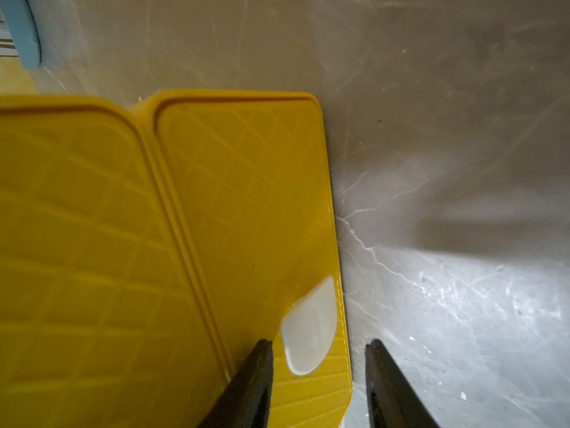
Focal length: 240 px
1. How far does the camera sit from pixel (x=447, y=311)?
10.5cm.
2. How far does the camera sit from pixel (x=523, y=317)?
8.5cm.
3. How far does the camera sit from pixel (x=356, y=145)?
10.8cm.
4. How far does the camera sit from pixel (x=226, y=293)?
8.2cm.
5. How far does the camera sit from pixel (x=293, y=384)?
11.5cm.
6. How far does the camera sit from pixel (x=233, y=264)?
8.3cm.
